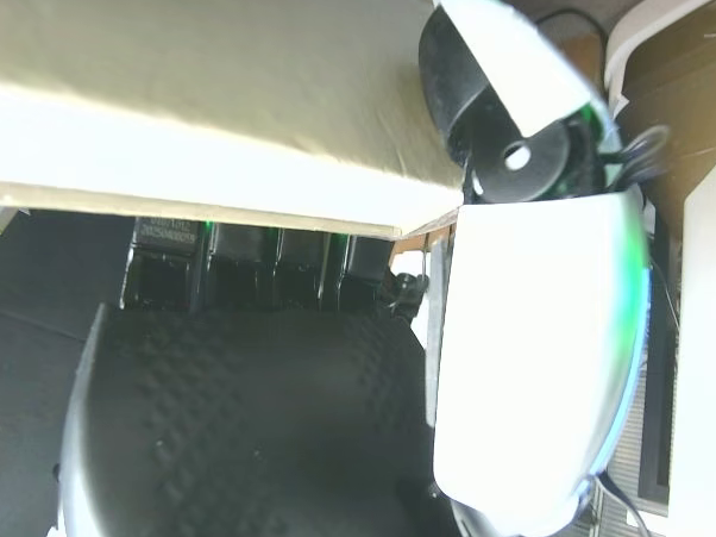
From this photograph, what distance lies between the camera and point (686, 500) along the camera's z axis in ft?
1.38

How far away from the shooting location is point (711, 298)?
0.47m

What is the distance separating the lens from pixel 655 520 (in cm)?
56.5

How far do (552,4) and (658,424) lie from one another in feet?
2.52

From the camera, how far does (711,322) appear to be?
1.516ft

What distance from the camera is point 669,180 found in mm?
603

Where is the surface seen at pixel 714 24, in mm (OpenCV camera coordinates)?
(457, -315, 451)

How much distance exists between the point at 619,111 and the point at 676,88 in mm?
78

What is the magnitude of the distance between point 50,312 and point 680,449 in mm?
818

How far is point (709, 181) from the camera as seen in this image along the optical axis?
53.3 cm

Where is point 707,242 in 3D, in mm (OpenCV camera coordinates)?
(502, -39, 511)

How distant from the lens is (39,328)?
0.43 metres

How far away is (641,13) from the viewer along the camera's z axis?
0.54 metres

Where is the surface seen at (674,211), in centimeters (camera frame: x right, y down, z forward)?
(55.8, -10.2, 63.5)

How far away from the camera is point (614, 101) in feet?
1.85
